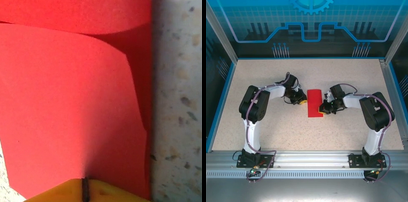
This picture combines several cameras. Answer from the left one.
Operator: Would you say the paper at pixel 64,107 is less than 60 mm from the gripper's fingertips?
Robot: yes
